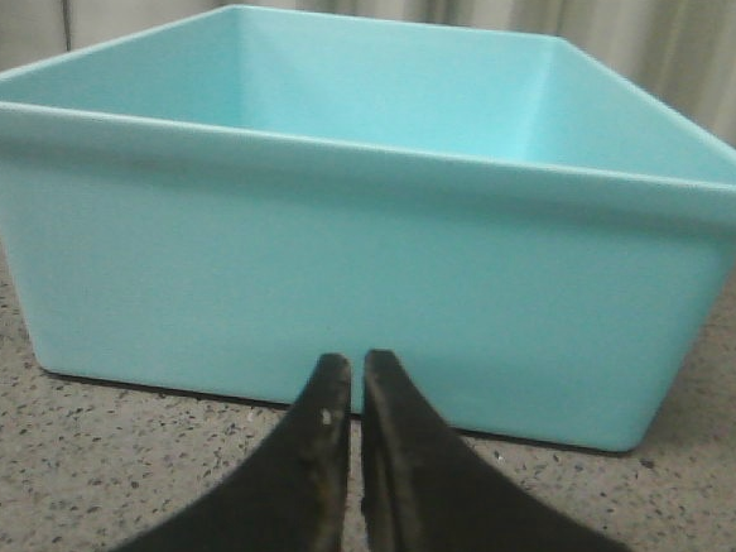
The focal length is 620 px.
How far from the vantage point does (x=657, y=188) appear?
17.0cm

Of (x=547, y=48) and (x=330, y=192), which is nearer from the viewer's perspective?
(x=330, y=192)

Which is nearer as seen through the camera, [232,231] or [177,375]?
[232,231]

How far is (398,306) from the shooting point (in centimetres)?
19.8

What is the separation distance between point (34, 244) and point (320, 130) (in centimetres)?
30.7

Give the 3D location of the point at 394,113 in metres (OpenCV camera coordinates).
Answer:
(0.020, -0.123, 0.466)

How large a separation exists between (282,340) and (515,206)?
0.088m

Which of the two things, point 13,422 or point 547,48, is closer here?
point 13,422

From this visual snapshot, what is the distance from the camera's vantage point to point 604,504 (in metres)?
0.210

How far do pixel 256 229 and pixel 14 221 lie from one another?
0.076 metres

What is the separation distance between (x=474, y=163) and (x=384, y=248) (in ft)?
0.121

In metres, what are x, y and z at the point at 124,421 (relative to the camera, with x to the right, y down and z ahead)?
(-0.085, 0.050, 0.218)

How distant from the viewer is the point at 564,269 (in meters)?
0.186

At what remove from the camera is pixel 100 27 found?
60.6cm

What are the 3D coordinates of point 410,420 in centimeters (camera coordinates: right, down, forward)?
(0.6, 2.0, 8.7)

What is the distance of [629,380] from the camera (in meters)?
0.207

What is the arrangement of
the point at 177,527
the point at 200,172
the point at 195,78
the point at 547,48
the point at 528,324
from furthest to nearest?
the point at 547,48 > the point at 195,78 > the point at 528,324 > the point at 200,172 > the point at 177,527

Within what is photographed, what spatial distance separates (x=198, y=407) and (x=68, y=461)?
45 millimetres

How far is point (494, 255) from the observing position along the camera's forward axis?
185 mm

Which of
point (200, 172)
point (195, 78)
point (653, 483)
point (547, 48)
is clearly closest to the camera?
point (200, 172)

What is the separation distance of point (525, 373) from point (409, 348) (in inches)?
1.55

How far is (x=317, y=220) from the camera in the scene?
183mm

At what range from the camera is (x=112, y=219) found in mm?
188
